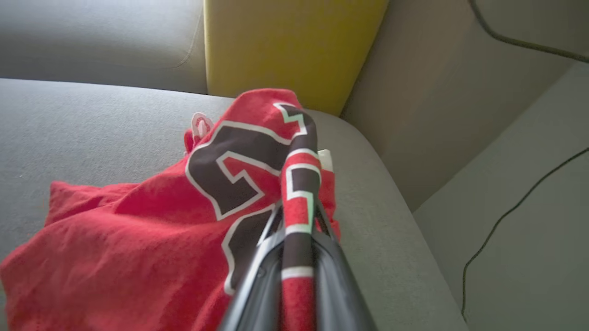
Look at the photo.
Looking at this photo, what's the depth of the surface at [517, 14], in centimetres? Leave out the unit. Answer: 24
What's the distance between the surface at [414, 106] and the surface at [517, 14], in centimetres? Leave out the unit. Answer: 15
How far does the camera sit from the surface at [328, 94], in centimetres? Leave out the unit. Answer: 45
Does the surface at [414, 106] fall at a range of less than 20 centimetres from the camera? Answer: no
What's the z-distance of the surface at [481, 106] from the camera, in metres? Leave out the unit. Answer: 0.31
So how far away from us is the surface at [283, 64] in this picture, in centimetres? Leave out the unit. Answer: 41
